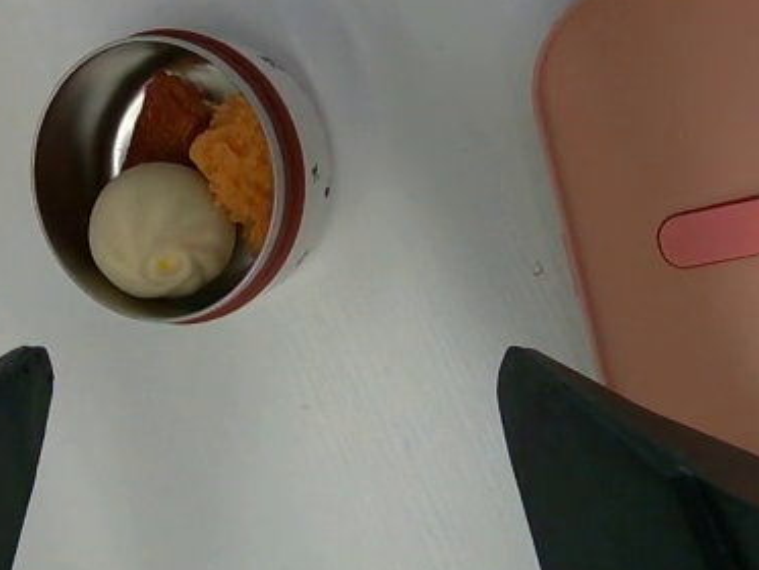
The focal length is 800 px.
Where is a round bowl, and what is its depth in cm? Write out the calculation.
Location: (84, 131)
Endpoints: (33, 176), (330, 176)
Size in the image = 330 - 33 = 297 px
Physical size ≈ 12.1 cm
Distance from the camera = focal length * physical size / size in the image = 800 * 12.1 / 297 = 32.6 cm
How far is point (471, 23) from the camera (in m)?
0.300
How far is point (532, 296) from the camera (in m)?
0.309
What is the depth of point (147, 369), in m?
0.384
